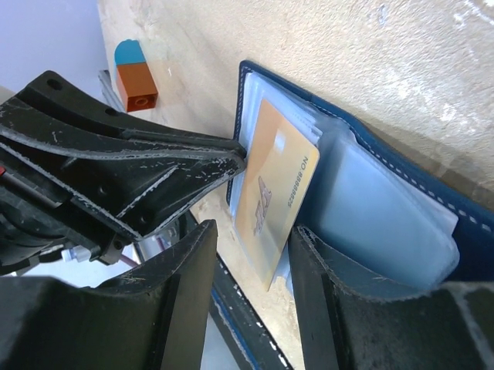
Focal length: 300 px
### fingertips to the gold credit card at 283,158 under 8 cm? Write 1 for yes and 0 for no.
1

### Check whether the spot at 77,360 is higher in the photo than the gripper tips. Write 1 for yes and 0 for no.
0

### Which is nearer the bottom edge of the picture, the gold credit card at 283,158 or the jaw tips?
the jaw tips

